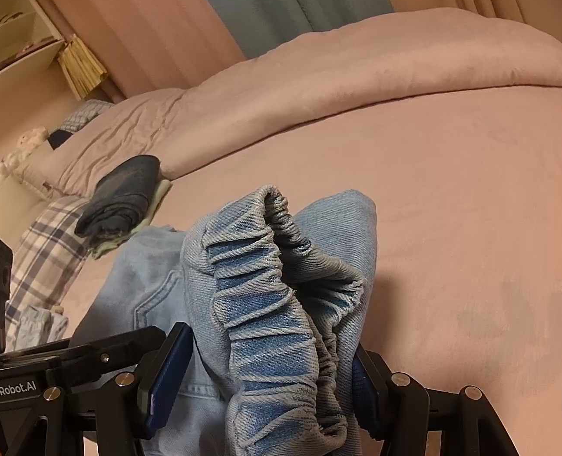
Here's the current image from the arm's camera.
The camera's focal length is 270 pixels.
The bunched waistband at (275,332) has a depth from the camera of 3.0 in.
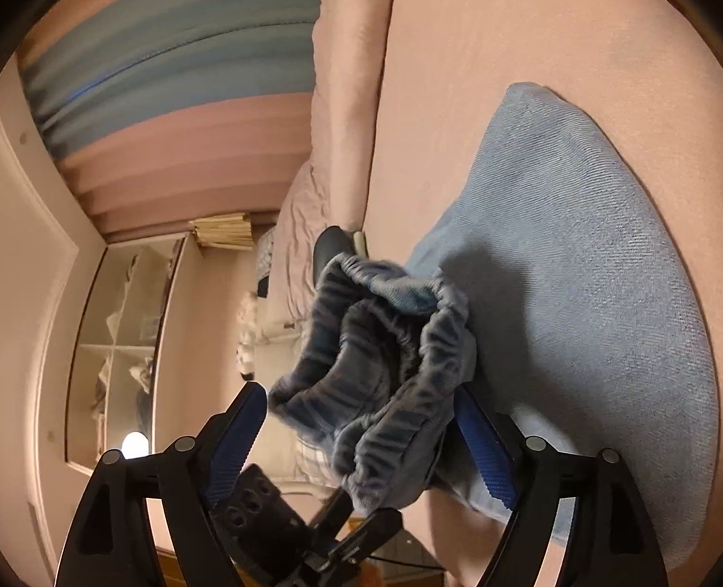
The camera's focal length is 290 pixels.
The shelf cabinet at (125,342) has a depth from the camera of 47.1 in.
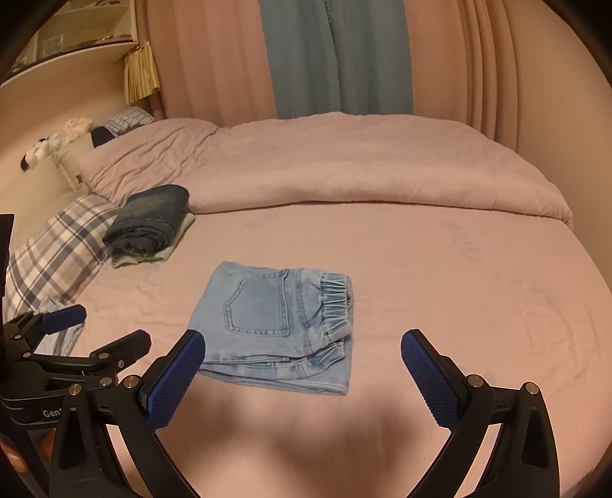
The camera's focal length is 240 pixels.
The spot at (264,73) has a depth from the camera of 37.3 in.
